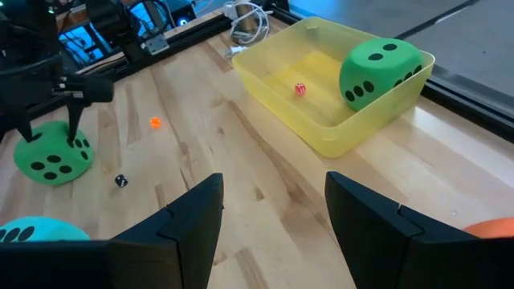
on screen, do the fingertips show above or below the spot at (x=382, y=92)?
Below.

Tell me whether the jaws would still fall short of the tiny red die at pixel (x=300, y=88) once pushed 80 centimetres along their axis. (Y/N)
N.

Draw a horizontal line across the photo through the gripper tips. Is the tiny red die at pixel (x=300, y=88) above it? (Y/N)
Y.

